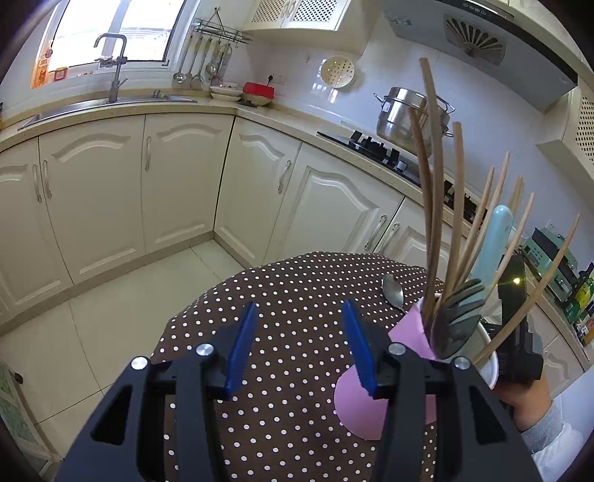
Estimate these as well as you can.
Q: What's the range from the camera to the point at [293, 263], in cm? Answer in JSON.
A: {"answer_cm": 28.0}
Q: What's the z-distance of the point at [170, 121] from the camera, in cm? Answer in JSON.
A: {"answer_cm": 64.2}
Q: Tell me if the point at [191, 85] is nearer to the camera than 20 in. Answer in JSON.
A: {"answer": false}
